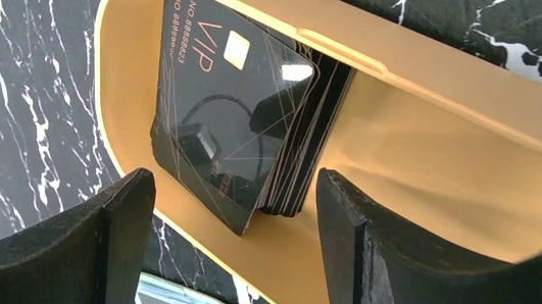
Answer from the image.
**left/right distance from the fingertips to the tan oval tray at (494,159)**
right by 7.9 centimeters

**Find the depth of the tan oval tray.**
13.2 centimeters

